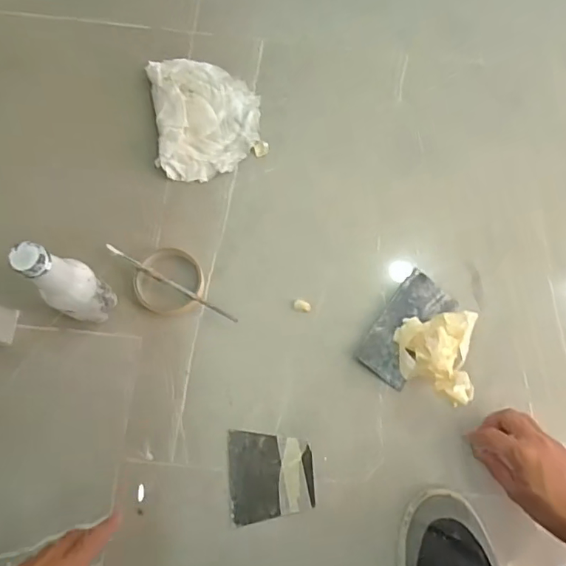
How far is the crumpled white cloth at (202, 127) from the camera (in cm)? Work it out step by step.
Endpoints: (202, 62), (202, 182)
True size ≈ 16.6 cm
Size in pixels = 182 - 62 = 120 px
Focal length ≈ 510 px
Depth = focal length * true size / size in pixels = 510 * 16.6 / 120 = 70.5 cm
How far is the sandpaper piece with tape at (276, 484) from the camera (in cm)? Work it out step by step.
Endpoints: (246, 431), (246, 525)
True size ≈ 11.1 cm
Size in pixels = 525 - 431 = 94 px
Depth = focal length * true size / size in pixels = 510 * 11.1 / 94 = 60.2 cm
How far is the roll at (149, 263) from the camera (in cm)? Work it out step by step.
Endpoints: (133, 282), (205, 282)
True size ≈ 8.9 cm
Size in pixels = 205 - 133 = 72 px
Depth = focal length * true size / size in pixels = 510 * 8.9 / 72 = 63.0 cm
